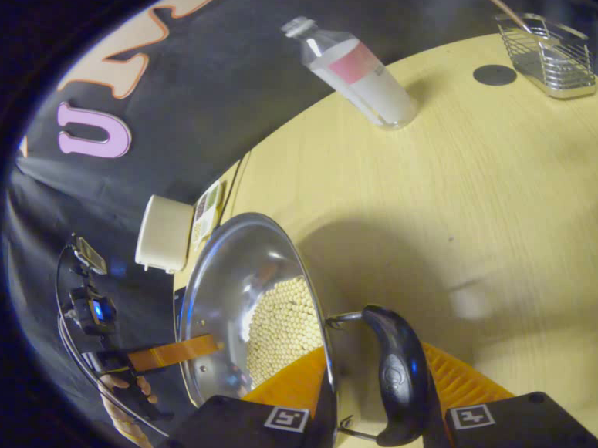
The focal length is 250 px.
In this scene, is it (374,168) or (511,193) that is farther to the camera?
(374,168)

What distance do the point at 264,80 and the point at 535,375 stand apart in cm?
56.8

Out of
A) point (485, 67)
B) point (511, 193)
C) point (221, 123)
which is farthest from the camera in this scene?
point (221, 123)

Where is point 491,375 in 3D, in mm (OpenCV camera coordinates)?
(138, 135, 111)

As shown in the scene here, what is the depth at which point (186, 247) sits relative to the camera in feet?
2.313

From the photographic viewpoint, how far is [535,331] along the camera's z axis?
0.099 m

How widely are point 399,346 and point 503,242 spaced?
0.443ft

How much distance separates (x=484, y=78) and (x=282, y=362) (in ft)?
1.427

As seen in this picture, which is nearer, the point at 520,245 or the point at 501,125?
the point at 520,245

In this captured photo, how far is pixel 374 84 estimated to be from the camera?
0.668 feet

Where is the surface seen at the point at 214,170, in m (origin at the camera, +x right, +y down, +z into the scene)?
(-0.233, -0.160, 0.628)

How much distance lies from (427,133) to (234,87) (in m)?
0.358

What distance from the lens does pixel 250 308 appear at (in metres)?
0.289

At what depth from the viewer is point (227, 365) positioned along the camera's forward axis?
0.264m

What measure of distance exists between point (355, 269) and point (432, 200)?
0.110 meters

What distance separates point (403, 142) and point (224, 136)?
1.350 ft

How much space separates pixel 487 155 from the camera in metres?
0.169

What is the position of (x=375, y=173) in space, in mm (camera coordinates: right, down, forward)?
(83, -66, 263)

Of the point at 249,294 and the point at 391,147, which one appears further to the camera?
the point at 249,294

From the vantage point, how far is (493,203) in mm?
156

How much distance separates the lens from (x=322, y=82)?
0.376 metres

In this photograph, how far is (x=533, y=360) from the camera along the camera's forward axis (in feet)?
0.296

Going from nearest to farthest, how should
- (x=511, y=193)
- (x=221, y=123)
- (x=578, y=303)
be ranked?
(x=578, y=303), (x=511, y=193), (x=221, y=123)
